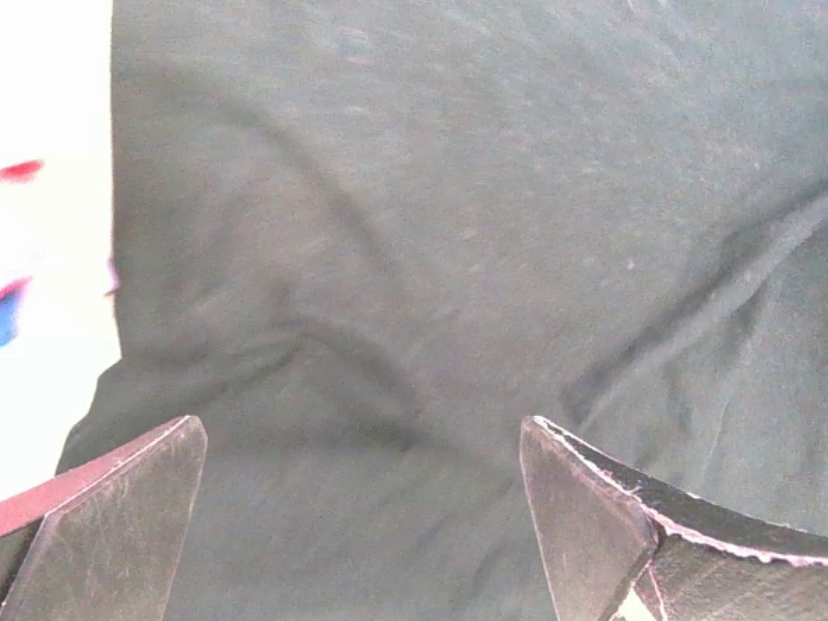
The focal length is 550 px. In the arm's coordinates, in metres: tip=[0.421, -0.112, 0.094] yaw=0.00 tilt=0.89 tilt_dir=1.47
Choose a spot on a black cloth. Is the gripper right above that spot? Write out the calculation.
Black cloth: at (416, 226)
Spot straight below the gripper: (341, 406)
Error right in the picture: about 0.031 m
Error up in the picture: about 0.077 m
Picture right, in the arm's axes = (cos(yaw), sin(yaw)) = (cos(0.00), sin(0.00)) = (1.000, 0.000)
Picture up, in the arm's axes = (-sin(yaw), cos(yaw)) = (0.000, 1.000)
Move = error right * picture right + error up * picture up = 0.031 * (1.000, 0.000) + 0.077 * (0.000, 1.000) = (0.031, 0.077) m
Goal = tip + move = (0.421, -0.112) + (0.031, 0.077) = (0.452, -0.035) m
Length of the move = sqrt(0.031^2 + 0.077^2) = 0.083 m
Lined up (within 0.02 m)? 0.083 >= 0.02, so no
